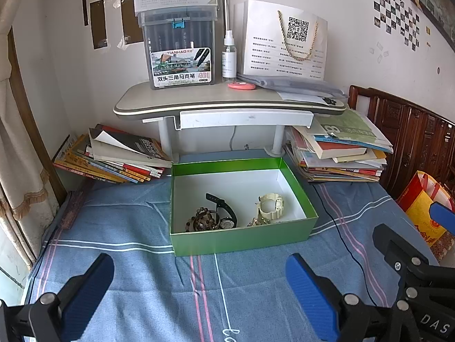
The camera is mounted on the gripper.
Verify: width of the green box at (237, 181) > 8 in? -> Yes.
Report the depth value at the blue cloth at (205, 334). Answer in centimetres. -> 28.1 cm.
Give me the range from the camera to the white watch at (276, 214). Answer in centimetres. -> 43.1 cm.
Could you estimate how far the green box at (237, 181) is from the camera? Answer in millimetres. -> 532 mm.
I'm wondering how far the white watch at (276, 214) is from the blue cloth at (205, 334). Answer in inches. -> 11.0 in.
